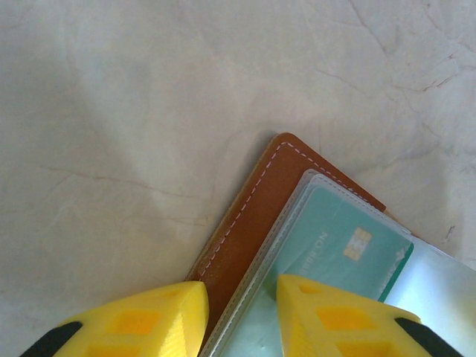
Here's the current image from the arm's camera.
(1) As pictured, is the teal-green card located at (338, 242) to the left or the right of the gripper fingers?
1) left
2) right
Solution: 2) right
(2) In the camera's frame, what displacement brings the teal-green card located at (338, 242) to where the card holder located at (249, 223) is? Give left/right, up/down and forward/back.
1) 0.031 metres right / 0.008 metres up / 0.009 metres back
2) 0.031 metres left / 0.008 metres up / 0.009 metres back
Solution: 2) 0.031 metres left / 0.008 metres up / 0.009 metres back
